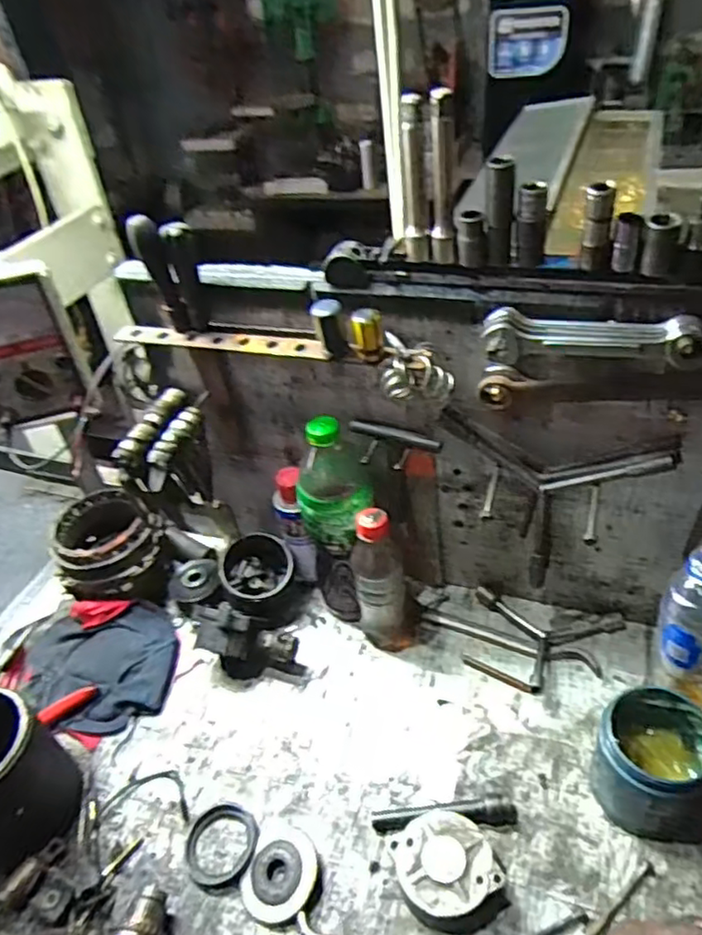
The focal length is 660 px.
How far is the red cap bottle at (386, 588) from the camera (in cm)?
71.0
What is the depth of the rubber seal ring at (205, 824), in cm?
60.6
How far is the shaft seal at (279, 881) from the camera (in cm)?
58.2
